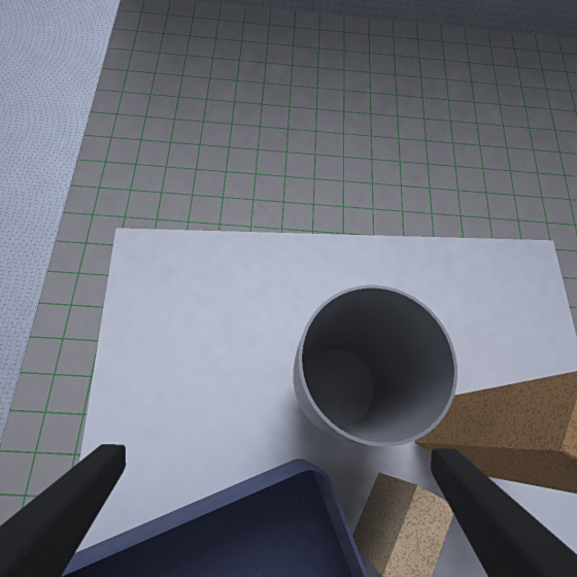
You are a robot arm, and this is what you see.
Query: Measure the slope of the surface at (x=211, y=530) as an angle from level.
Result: about 0 degrees
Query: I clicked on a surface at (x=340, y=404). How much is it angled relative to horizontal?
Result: about 0 degrees
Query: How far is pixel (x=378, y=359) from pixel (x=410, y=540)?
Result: about 126 millimeters
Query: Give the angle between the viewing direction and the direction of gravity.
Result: about 20 degrees
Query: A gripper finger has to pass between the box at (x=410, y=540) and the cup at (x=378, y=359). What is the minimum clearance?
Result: about 31 millimeters
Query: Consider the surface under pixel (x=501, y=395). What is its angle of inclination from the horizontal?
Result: about 90 degrees
